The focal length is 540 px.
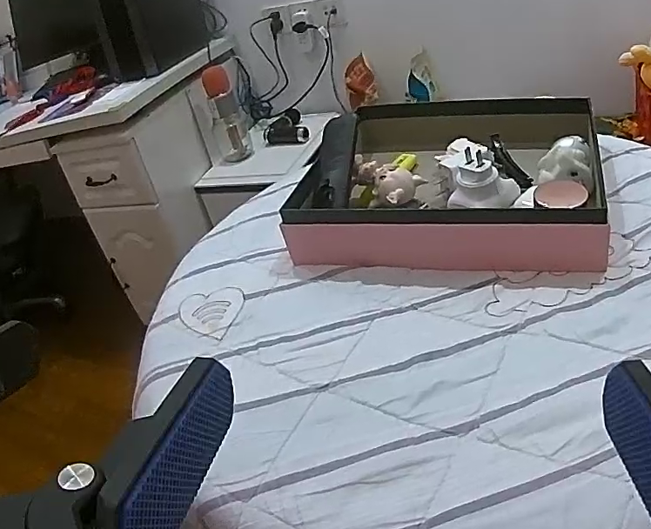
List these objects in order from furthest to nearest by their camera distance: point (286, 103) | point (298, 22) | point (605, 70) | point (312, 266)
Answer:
point (286, 103) > point (298, 22) > point (605, 70) > point (312, 266)

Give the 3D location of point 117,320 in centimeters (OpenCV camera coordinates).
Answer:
(-72.6, 19.9, 175.9)

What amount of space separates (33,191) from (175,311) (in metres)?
1.646

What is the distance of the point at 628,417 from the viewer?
96 mm

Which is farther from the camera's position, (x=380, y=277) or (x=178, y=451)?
(x=380, y=277)

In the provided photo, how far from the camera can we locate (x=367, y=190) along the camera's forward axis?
515 mm

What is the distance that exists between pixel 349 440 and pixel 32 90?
2.023 meters

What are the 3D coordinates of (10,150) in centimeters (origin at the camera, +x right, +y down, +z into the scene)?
(-91.3, -29.7, 132.2)

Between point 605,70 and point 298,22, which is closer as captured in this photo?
point 605,70

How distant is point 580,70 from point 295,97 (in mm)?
819

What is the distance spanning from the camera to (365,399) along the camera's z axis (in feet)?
1.154

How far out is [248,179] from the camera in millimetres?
1322

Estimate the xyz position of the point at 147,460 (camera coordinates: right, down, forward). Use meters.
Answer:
(-0.032, 0.034, 0.087)

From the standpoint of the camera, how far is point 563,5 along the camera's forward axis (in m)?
1.124

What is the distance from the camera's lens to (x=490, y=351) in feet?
1.171

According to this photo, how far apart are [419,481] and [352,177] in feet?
1.014

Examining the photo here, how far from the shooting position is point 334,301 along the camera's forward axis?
1.457 feet

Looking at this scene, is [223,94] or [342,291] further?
[223,94]

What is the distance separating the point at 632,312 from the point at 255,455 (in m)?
0.282

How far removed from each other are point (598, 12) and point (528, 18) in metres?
0.183

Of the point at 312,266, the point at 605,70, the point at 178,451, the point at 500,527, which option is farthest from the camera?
the point at 605,70

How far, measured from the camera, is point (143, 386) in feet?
1.387

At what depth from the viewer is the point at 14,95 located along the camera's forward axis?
1.721 m
